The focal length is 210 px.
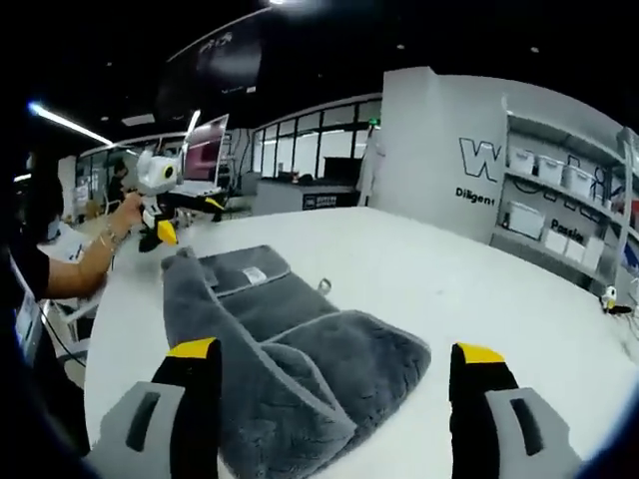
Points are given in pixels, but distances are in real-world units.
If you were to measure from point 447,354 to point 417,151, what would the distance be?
269.3 cm

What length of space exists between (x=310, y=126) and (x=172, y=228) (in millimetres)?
4986

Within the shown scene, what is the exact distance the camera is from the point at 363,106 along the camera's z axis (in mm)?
3262

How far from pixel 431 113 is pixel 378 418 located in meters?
2.93

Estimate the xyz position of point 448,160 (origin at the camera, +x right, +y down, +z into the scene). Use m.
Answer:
(1.434, -1.082, 2.128)

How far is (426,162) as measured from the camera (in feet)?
7.56

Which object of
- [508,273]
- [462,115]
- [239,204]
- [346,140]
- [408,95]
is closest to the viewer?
[508,273]

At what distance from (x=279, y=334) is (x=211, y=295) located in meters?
0.11

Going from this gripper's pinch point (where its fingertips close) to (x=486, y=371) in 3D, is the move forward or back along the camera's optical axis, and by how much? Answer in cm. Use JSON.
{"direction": "back", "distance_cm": 6.6}

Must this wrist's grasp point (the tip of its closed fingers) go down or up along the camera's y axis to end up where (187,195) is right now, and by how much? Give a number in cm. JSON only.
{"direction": "up", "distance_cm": 16.3}

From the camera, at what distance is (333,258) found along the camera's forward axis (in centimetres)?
49.0

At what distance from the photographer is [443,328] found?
10.90 inches

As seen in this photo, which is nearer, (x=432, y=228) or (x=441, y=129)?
(x=432, y=228)

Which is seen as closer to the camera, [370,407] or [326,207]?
[370,407]

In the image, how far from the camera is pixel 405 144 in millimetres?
2391

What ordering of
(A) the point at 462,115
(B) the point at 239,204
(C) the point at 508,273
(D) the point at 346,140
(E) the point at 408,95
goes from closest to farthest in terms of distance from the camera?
1. (C) the point at 508,273
2. (A) the point at 462,115
3. (E) the point at 408,95
4. (D) the point at 346,140
5. (B) the point at 239,204

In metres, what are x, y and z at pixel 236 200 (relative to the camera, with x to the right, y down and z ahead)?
(-2.172, -1.118, 4.414)

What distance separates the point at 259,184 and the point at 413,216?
2.28 meters

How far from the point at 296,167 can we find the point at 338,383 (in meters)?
5.32

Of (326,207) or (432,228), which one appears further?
(326,207)

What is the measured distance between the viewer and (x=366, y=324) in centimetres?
26.2

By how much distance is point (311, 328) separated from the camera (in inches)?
10.27

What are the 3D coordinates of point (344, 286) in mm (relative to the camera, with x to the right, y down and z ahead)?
(25, 69, 380)

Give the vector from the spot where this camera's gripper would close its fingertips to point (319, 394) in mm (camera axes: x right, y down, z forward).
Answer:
(-22, 78, 33)

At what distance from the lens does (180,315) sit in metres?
0.21

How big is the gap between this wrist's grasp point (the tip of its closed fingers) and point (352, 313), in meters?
0.17

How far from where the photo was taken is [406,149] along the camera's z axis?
7.879 feet
